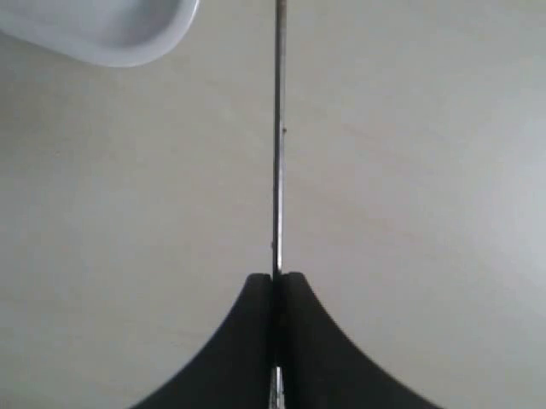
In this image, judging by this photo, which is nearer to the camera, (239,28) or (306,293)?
(306,293)

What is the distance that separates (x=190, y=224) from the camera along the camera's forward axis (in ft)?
0.63

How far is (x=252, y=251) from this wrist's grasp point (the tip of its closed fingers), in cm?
8.3

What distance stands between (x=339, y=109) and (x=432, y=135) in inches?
1.77

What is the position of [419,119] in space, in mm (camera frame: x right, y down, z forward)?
(65, -30, 185)

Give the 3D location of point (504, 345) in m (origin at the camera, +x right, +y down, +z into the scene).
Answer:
(0.133, 0.090, 0.242)

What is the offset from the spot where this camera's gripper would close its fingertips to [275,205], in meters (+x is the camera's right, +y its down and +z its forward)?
(0.001, -0.025, 0.071)

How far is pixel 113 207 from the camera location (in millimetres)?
187

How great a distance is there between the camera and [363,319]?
0.735 feet

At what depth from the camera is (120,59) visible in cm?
15.7

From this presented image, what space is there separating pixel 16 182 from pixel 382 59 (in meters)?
0.16

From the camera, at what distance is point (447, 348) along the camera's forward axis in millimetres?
238

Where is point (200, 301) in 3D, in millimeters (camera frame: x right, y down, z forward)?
(-35, 57, 210)

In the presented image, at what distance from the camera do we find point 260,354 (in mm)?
78

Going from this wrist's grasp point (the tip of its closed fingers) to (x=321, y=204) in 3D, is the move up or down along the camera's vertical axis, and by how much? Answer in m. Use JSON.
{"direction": "up", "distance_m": 0.026}

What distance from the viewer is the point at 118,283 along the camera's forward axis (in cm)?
20.1

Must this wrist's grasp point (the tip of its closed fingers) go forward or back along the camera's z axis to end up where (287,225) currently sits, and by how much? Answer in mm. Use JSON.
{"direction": "forward", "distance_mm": 78}

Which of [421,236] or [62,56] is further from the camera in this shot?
[421,236]

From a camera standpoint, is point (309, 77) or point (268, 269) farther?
point (268, 269)

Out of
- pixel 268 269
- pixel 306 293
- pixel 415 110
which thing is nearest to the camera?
pixel 306 293

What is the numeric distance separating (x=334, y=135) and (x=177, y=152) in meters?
0.07

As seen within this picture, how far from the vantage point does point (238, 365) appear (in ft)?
0.24

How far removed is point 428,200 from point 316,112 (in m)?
0.07

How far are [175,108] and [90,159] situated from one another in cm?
4.2

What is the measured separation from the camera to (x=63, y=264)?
19.5cm

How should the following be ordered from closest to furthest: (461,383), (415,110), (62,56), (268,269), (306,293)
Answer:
1. (306,293)
2. (62,56)
3. (415,110)
4. (268,269)
5. (461,383)

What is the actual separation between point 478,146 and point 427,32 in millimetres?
58
